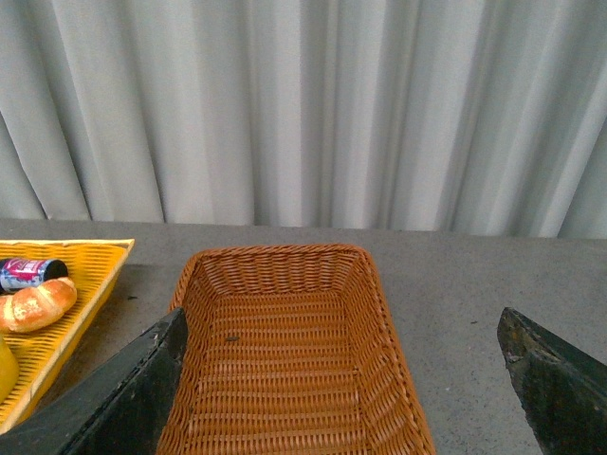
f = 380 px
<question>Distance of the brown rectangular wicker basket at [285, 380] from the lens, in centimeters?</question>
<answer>40.0 centimeters</answer>
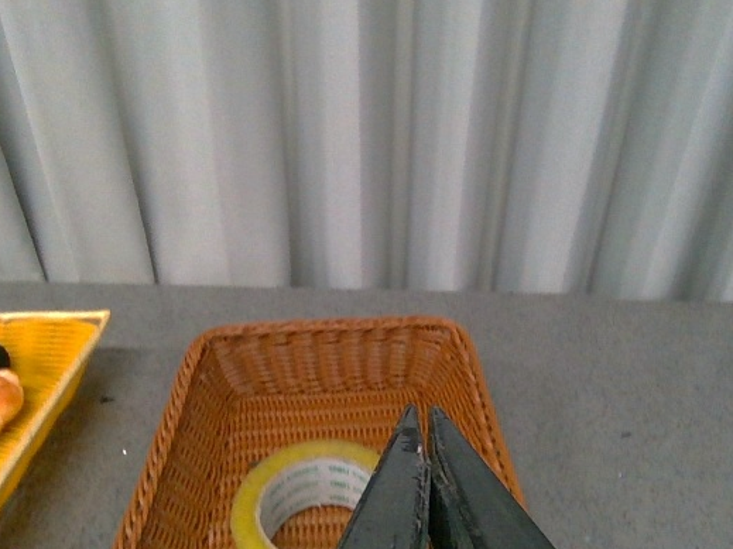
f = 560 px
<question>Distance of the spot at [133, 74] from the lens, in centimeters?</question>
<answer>59.3 centimeters</answer>
